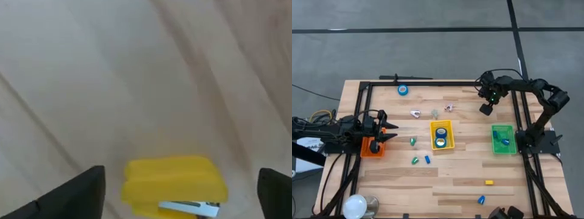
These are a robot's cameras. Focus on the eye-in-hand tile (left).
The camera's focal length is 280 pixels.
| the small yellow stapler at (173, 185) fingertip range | 0.5 inches |
